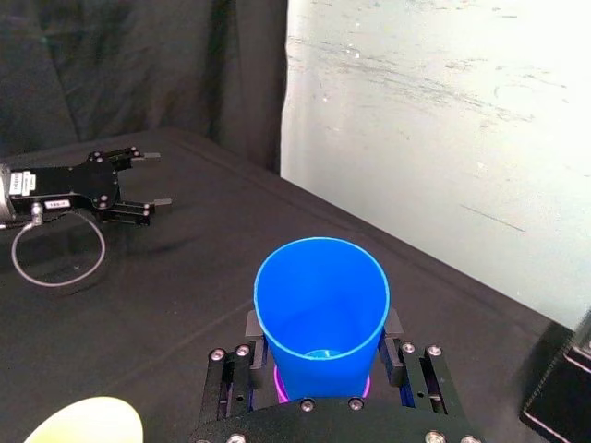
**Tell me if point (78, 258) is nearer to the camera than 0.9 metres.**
yep

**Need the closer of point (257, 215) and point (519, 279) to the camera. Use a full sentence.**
Comparing point (257, 215) and point (519, 279), the smaller distance from the camera belongs to point (257, 215).

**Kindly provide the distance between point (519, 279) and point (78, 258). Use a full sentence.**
The real-world distance between point (519, 279) and point (78, 258) is approximately 0.719 metres.

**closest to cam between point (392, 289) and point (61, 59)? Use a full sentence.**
Of point (392, 289) and point (61, 59), the camera is closer to point (392, 289).

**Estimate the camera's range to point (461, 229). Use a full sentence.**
In camera coordinates, point (461, 229) has a depth of 0.723 metres.

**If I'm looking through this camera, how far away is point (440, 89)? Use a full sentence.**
The distance between the lens and point (440, 89) is 0.662 metres.

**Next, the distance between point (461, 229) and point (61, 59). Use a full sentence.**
Point (461, 229) and point (61, 59) sit about 0.833 metres from each other.

